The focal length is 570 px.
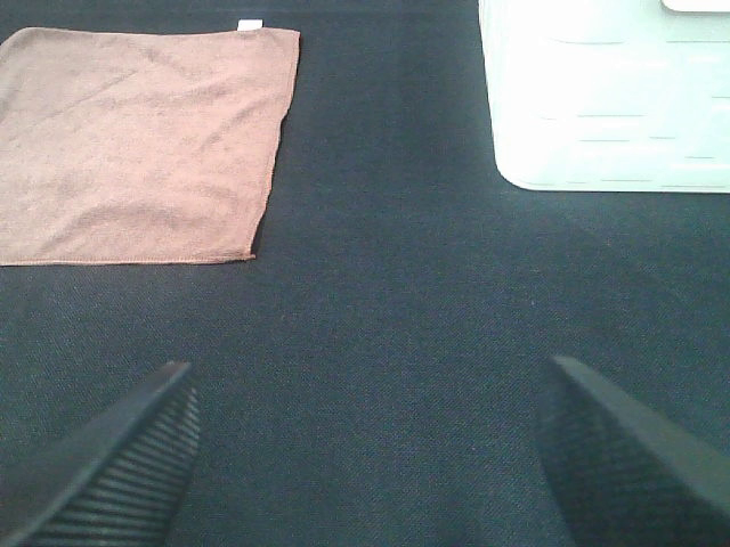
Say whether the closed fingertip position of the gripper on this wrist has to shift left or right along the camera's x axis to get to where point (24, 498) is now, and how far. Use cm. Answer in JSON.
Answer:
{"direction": "left", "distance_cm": 4.2}

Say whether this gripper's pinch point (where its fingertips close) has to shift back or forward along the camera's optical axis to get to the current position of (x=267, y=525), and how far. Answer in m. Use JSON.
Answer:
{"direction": "forward", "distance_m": 0.197}

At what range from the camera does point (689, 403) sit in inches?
13.93

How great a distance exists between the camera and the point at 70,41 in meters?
0.615

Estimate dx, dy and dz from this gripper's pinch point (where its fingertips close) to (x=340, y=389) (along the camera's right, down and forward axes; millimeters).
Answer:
(-16, 56, 247)

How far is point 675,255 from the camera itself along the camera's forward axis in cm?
42.4

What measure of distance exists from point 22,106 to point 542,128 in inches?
18.86

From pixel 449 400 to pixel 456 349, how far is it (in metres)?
0.037

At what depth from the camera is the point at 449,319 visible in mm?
397

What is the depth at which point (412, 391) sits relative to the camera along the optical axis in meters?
0.365

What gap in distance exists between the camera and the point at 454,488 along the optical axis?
32.7cm

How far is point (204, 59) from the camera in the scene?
589mm

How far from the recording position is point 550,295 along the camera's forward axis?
406mm

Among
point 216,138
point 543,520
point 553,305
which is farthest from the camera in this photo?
point 216,138

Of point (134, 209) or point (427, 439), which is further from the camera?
point (134, 209)

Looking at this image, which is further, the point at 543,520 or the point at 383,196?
the point at 383,196

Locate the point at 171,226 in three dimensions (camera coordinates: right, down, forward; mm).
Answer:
(-155, -22, 458)

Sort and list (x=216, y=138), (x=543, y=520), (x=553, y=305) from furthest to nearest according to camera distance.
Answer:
(x=216, y=138)
(x=553, y=305)
(x=543, y=520)

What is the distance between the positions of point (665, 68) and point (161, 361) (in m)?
0.377

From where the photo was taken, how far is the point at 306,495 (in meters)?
0.327

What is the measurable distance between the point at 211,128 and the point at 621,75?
34.3 cm

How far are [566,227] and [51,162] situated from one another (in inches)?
17.26

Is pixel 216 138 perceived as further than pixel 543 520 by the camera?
Yes

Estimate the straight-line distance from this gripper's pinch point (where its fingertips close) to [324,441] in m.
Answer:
0.242

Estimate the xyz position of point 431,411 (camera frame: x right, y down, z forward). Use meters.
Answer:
(0.041, 0.098, 0.356)

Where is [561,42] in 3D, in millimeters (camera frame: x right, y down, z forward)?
(122, -131, 357)

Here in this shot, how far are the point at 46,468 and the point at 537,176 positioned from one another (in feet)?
1.398
